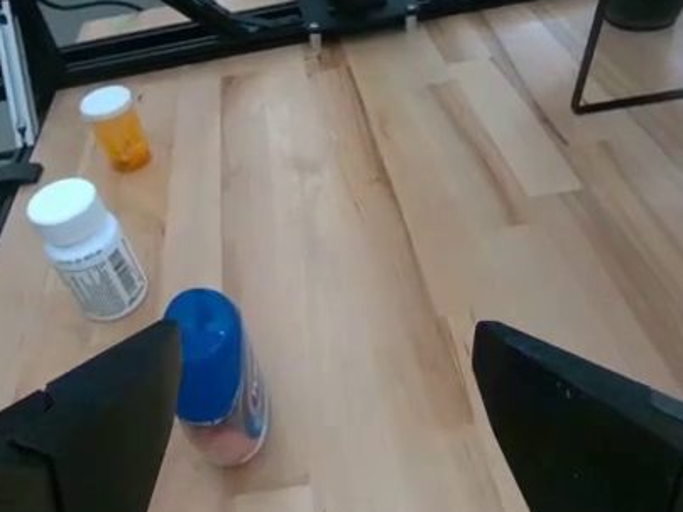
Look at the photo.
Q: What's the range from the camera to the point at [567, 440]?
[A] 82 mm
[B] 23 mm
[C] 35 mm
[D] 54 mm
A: [A]
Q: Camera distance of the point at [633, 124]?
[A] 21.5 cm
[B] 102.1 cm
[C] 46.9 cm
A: [C]
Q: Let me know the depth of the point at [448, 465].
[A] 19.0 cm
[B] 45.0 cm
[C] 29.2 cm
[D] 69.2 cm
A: [C]
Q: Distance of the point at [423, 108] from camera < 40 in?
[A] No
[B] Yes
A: [B]
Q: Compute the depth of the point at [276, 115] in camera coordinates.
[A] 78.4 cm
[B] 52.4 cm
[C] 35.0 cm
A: [B]
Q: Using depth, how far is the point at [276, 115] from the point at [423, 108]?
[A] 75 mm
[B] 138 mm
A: [B]
